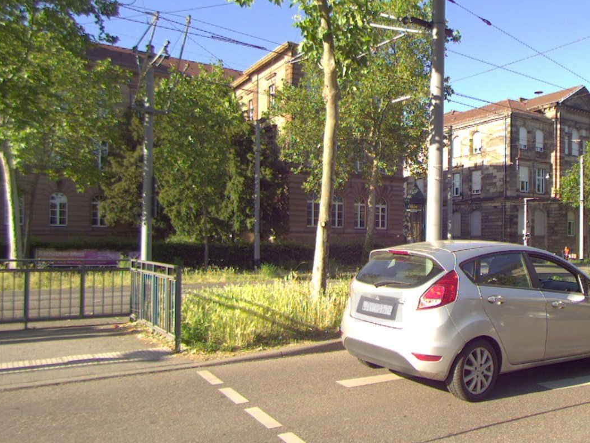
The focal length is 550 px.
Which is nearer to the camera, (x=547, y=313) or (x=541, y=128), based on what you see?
(x=547, y=313)

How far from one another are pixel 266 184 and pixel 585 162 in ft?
111

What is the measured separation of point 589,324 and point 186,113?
83.8 ft

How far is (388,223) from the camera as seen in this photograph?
4765 centimetres

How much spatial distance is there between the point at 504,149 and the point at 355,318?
186ft

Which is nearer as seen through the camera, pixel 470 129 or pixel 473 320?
pixel 473 320

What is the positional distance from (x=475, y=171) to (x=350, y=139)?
3005 cm

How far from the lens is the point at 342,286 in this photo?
5076mm

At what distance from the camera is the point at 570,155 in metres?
59.6

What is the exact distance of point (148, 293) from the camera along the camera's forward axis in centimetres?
777

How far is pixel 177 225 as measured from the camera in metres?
40.6

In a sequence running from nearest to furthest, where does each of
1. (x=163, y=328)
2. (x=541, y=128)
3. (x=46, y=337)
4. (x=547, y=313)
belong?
1. (x=547, y=313)
2. (x=163, y=328)
3. (x=46, y=337)
4. (x=541, y=128)

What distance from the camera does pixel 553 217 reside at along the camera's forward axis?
57749 millimetres

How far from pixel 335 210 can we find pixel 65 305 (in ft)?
115

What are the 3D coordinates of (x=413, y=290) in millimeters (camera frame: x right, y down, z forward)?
(1029, 578, 4668)

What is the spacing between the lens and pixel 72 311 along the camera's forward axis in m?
10.6

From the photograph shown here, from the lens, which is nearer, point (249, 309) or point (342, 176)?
point (249, 309)

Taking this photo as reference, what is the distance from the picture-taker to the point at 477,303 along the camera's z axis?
4.92 meters

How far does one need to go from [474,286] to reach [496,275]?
0.73m

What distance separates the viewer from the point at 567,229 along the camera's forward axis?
5931 cm

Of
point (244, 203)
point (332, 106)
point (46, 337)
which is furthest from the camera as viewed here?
point (244, 203)

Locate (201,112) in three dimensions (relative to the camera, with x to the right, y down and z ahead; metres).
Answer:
(-4.35, -5.03, 27.69)

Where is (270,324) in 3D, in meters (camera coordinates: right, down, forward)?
(-0.31, 1.36, 7.69)
